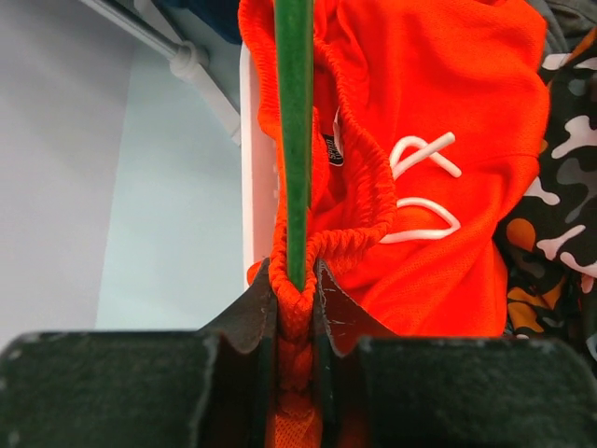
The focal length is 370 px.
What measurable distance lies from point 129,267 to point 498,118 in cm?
57.2

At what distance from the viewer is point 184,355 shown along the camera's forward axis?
0.036m

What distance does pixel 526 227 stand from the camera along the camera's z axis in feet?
0.740

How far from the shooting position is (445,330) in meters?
0.218

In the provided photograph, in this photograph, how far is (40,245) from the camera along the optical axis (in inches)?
21.59

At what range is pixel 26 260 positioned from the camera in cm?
53.4

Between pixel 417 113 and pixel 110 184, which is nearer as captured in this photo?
pixel 417 113

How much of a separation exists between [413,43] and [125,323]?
0.582m

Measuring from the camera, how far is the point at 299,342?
103 millimetres

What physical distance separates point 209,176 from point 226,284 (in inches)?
6.17

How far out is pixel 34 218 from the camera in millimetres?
537

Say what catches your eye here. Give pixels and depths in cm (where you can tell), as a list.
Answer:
- shorts (448, 92): 24.4 cm
- hanger (295, 140)

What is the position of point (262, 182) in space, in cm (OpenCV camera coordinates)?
(-3.1, -3.3, 29.8)

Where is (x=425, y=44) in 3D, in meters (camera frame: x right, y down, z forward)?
(0.081, -0.115, 0.235)

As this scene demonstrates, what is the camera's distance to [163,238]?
569 mm

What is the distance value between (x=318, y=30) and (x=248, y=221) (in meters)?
0.147

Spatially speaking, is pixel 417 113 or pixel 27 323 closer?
pixel 417 113

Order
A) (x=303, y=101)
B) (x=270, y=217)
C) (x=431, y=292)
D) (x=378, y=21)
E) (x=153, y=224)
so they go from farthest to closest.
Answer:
(x=153, y=224)
(x=270, y=217)
(x=378, y=21)
(x=431, y=292)
(x=303, y=101)
